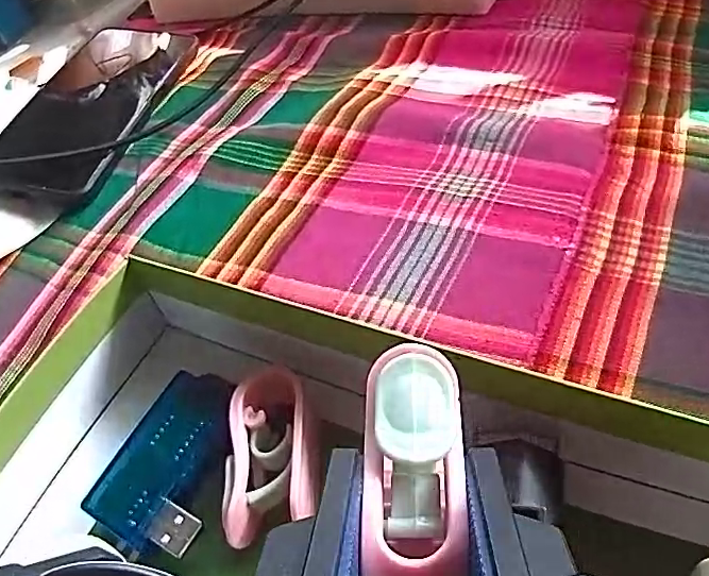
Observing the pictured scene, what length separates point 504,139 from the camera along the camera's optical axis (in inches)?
10.08

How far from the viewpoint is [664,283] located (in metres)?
0.194

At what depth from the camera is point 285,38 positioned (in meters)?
0.374

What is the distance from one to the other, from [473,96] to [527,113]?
0.029 metres

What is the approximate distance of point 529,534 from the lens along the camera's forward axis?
0.303 feet

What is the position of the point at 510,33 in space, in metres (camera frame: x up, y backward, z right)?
(0.136, -0.322, 0.081)

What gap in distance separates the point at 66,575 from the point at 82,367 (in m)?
0.087

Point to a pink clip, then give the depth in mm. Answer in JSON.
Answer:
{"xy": [410, 455], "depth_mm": 110}

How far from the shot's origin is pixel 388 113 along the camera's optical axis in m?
0.284

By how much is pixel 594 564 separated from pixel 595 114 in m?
0.192

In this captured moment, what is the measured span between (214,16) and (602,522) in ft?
1.312

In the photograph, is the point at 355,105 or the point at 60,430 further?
the point at 355,105

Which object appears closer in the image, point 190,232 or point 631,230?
point 631,230

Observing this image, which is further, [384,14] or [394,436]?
[384,14]

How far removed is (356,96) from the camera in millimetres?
299

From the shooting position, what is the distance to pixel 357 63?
12.91 inches

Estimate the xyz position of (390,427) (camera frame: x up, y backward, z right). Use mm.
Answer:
(-25, -114, 6)

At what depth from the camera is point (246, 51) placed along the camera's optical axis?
0.374m
